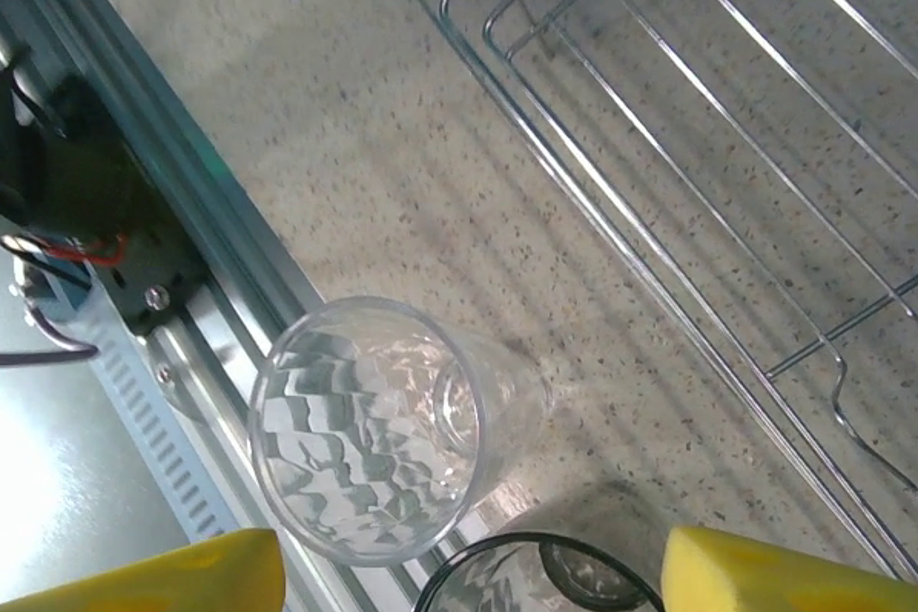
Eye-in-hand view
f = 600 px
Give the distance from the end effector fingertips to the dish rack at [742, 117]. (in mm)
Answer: 264 mm, roughly.
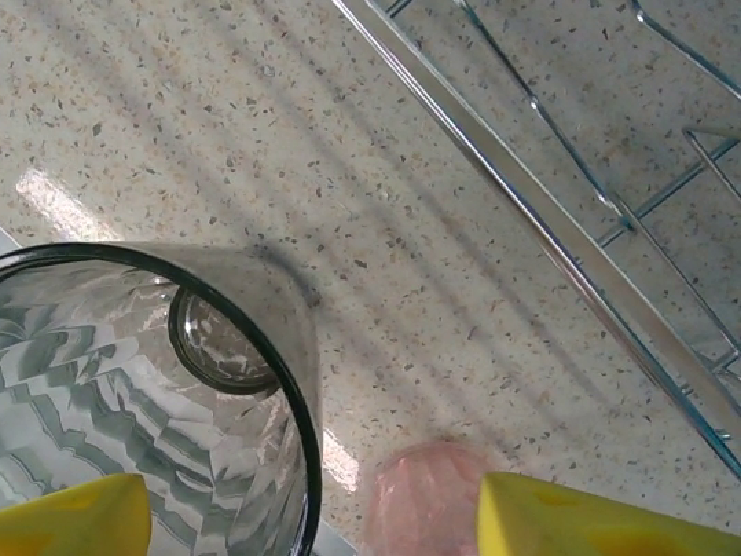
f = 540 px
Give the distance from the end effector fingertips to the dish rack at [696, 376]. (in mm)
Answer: 203 mm, roughly.
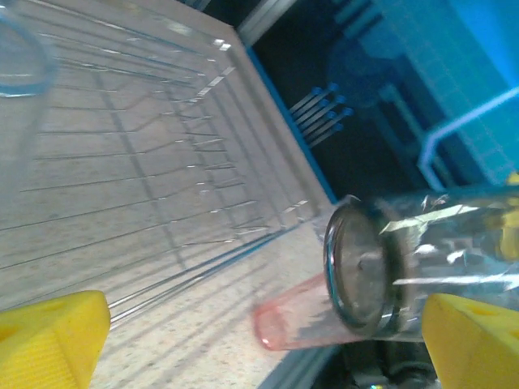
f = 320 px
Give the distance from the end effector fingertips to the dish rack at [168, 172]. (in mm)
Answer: 362 mm, roughly.
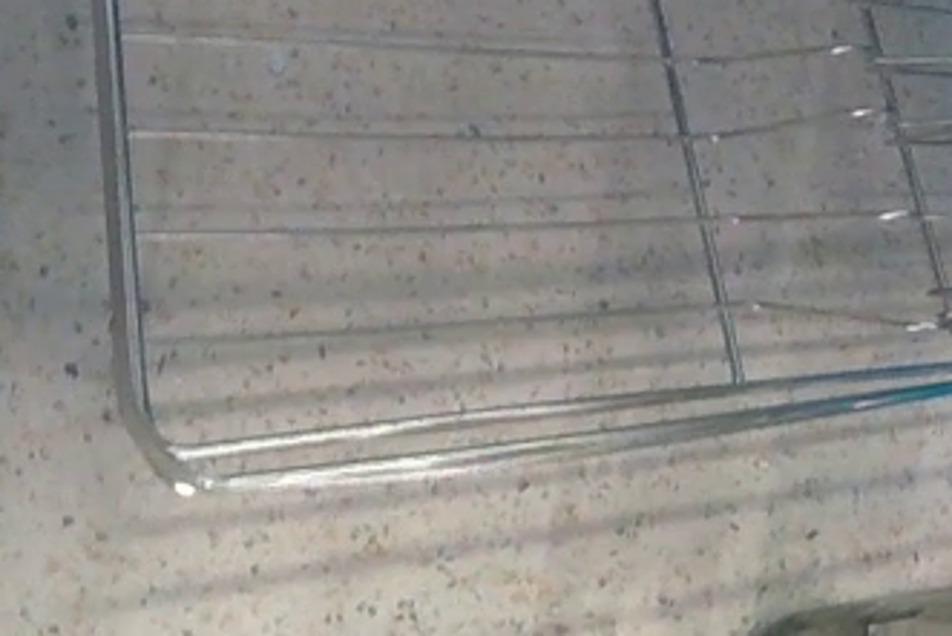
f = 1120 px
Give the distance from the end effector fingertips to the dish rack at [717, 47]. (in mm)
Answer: 384 mm, roughly.
